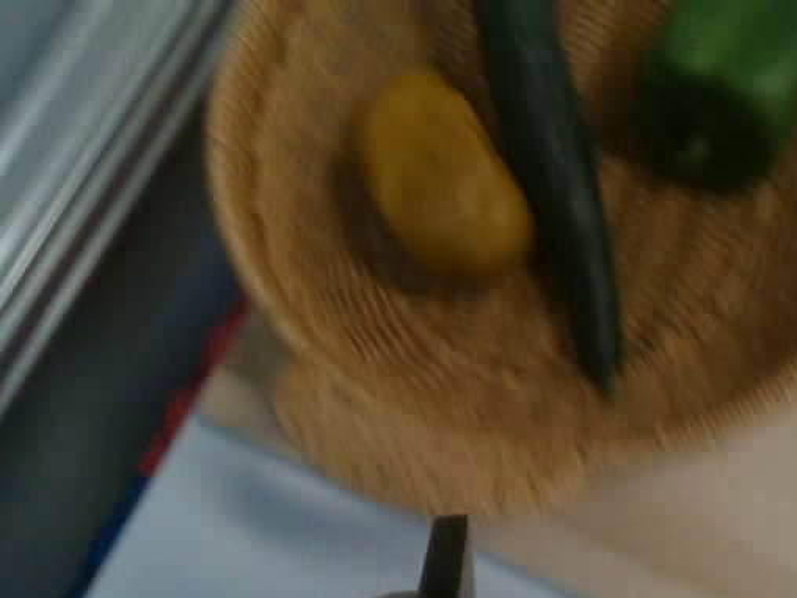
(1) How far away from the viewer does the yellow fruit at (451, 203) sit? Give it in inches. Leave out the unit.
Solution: 14.5
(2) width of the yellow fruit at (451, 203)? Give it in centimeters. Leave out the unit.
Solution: 5.1
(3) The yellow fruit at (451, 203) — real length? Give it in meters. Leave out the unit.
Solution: 0.089
